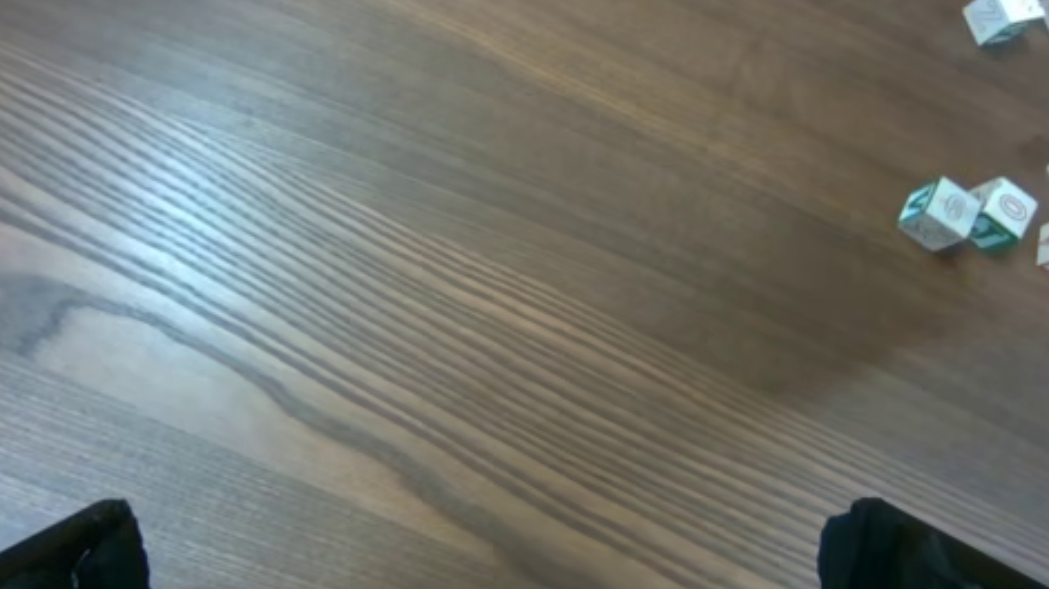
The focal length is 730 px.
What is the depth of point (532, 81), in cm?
45.2
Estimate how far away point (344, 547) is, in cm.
37.0
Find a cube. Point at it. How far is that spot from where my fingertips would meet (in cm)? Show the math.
Where the fingertips would meet: pixel (487, 541), depth ≈ 9.5 cm
Cube: pixel (936, 215), depth ≈ 43.6 cm
Forward = object depth − fingertip depth = 43.6 − 9.5 = 34.1 cm
Right of the fingertips ≈ 26.8 cm
Down from the fingertips ≈ -7.6 cm
Total distance = √(forward² + right² + down²) = √(34.1² + 26.8² + (-7.6)²) = 44.0 cm
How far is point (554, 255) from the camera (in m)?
0.43
